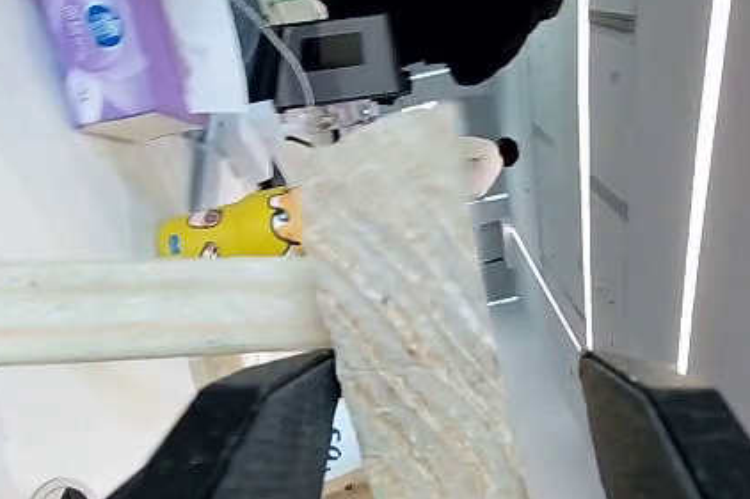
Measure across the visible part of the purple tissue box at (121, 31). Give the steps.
Physical span ≈ 7.6 cm
Opposite edges: (57, 53), (165, 17)
Apparent span = √((165 − 57)² + (53 − 17)²) = 114 px
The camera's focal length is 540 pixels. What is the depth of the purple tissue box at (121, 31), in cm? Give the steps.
Distance from the camera = focal length × physical span ÷ apparent span = 540 × 7.6 ÷ 114 = 36.0 cm
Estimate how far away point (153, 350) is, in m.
0.10
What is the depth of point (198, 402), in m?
0.07
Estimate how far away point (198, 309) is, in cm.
9.7
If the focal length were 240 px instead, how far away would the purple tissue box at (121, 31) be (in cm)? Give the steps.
Distance from the camera = focal length × physical span ÷ apparent span = 240 × 7.6 ÷ 114 = 16.0 cm
